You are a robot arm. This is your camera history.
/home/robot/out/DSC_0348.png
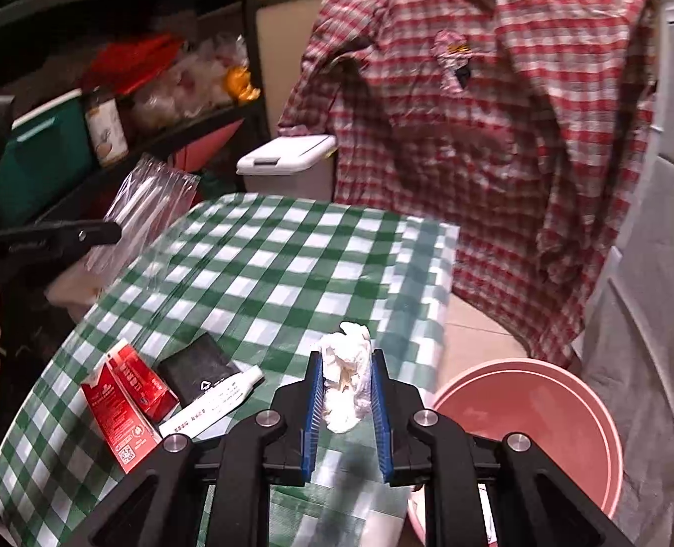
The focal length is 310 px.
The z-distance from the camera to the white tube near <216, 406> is 24 centimetres.
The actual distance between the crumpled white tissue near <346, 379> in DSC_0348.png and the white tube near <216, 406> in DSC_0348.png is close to 18 centimetres.
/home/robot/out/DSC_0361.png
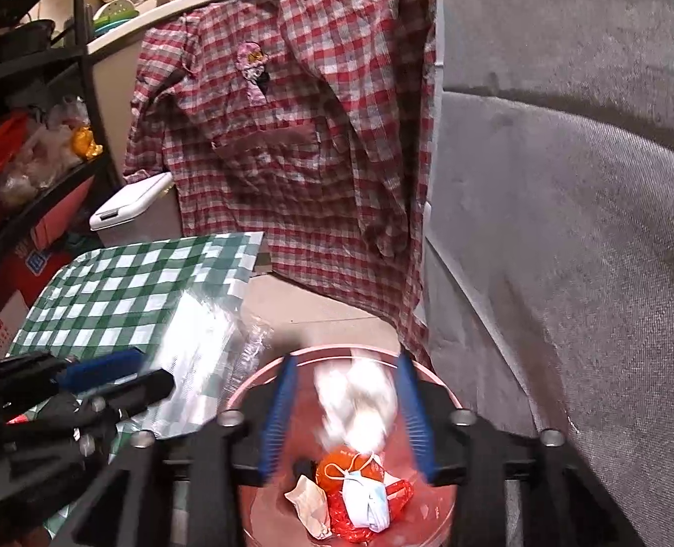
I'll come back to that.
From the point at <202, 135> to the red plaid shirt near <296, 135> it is 33 centimetres.
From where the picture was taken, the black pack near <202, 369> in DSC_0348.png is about 27 centimetres away.
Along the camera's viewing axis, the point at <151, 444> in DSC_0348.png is 17 centimetres out.
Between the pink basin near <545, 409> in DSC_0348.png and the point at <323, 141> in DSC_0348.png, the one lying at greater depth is the point at <323, 141> in DSC_0348.png.
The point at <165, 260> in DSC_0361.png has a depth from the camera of 44 centimetres.
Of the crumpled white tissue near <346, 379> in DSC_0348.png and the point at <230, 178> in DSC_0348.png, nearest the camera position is the crumpled white tissue near <346, 379> in DSC_0348.png.
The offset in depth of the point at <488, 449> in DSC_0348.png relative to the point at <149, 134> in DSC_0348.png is -50 centimetres.
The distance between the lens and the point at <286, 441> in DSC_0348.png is 7 centimetres.
